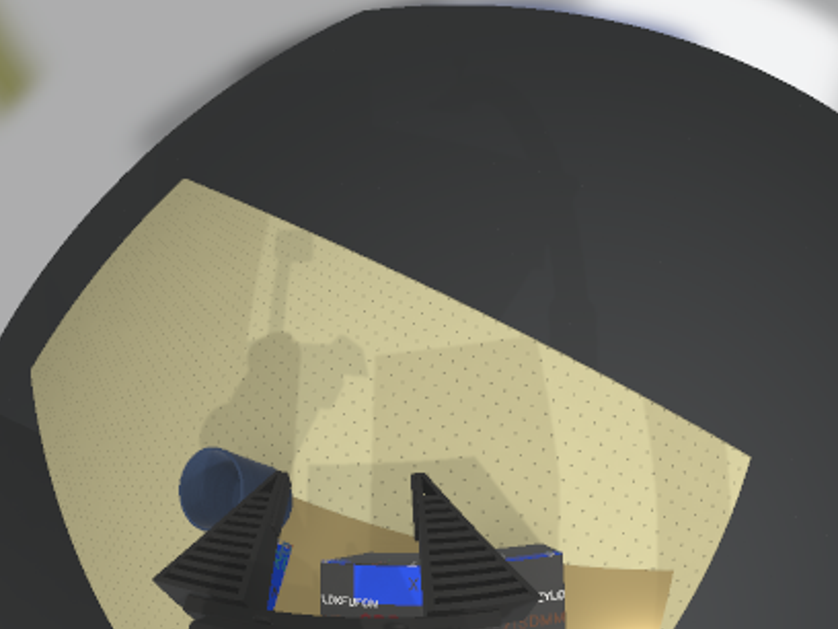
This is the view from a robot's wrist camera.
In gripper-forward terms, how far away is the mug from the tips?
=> The forward offset of the mug from the gripper's fingertips along the gripper's pointing direction is 0.121m.
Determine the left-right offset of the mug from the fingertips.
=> To be in line with the mug, the fingertips should slide 0.153m left.
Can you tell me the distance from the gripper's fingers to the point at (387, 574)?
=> The gap between the jaw tips and the point at (387, 574) is about 0.103m.
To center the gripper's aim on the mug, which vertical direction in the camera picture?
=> To be aimed dead at the mug, I should move in my camera view down.
